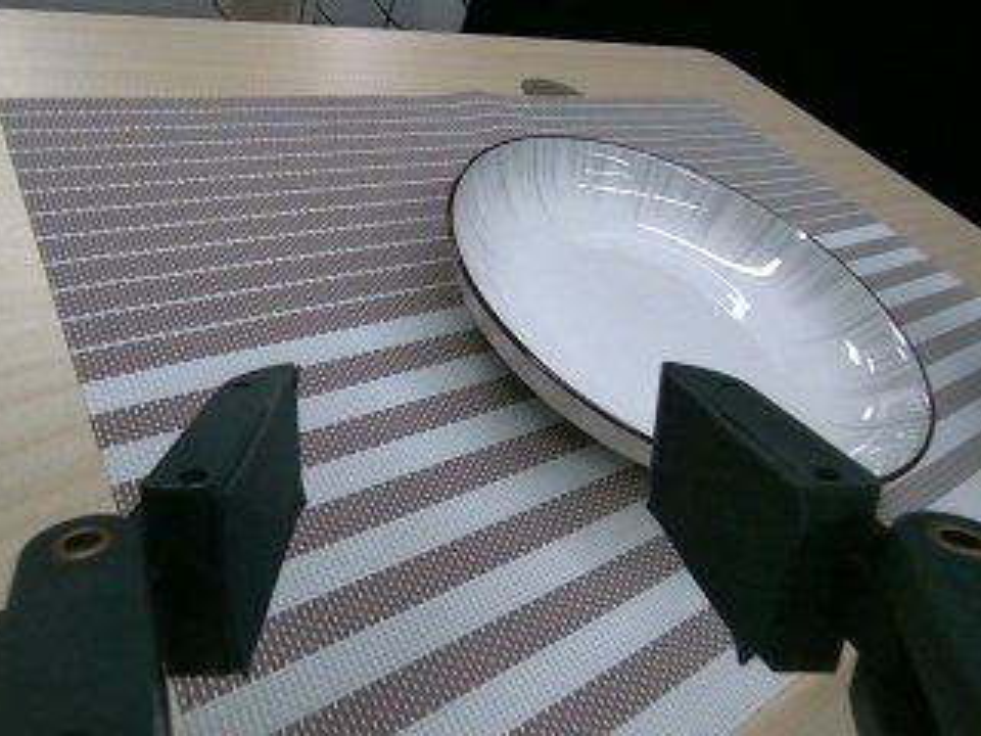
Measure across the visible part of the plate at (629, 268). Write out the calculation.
True size ≈ 17.1 cm
Opposite edges: (453, 186), (914, 462)
Size in pixels = √((914 − 453)² + (462 − 186)²) = 537 px
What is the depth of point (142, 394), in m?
0.18
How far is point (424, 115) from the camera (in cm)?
34.2
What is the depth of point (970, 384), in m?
0.30
